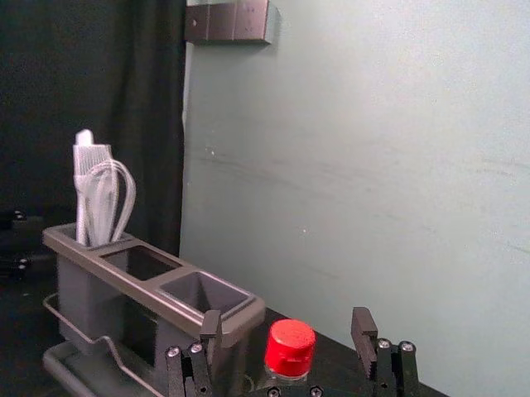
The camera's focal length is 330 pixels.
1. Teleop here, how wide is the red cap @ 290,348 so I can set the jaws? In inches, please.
1.2 in
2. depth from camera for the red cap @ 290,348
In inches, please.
7.8 in
